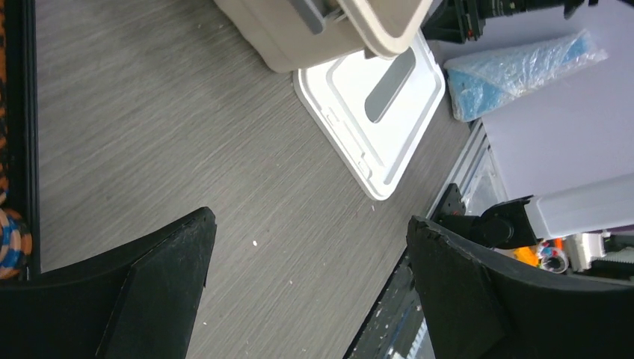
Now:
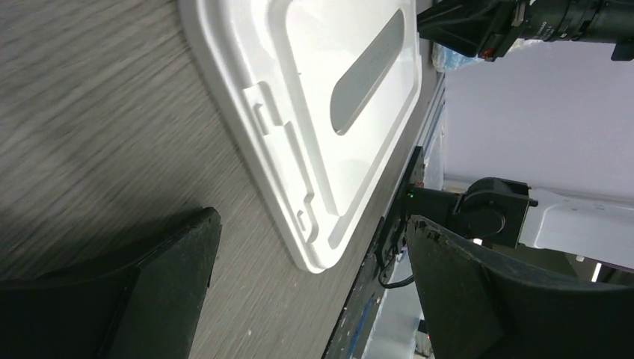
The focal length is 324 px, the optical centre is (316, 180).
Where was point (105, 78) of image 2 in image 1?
[220, 150]
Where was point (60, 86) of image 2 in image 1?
[207, 153]
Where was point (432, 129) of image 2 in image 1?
[473, 169]
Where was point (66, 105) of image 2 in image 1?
[208, 159]
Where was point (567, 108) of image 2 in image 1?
[611, 132]
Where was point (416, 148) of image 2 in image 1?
[450, 185]
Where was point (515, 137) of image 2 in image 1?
[570, 167]
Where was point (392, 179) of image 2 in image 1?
[421, 208]
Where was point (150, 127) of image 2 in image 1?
[236, 167]
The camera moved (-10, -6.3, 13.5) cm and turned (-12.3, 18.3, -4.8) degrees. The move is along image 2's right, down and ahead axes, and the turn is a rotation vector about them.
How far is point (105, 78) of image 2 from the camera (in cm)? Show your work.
In image 1: (220, 150)
Lens distortion: small
Without the rotation = (220, 150) rotated by (12.3, -18.3, 4.8) degrees = (88, 50)
Disparity in y = 50 − 78 = -28 px
Pixels from centre = 50 − 180 = -130 px
Depth = (focal length × move down − pixels from centre × move ahead) ÷ disparity = (324 × (-6.3) − (-130) × 13.5) ÷ (-28) = (-2041.2 − (-1755)) ÷ (-28) = -286.2 ÷ (-28) = 10.2 cm
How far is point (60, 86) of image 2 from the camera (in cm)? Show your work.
In image 1: (207, 153)
Lens distortion: small
Without the rotation = (207, 153) rotated by (12.3, -18.3, 4.8) degrees = (69, 51)
Disparity in y = 51 − 86 = -35 px
Pixels from centre = 51 − 180 = -129 px
Depth = (focal length × move down − pixels from centre × move ahead) ÷ disparity = (324 × (-6.3) − (-129) × 13.5) ÷ (-35) = (-2041.2 − (-1741.5)) ÷ (-35) = -299.7 ÷ (-35) = 8.6 cm
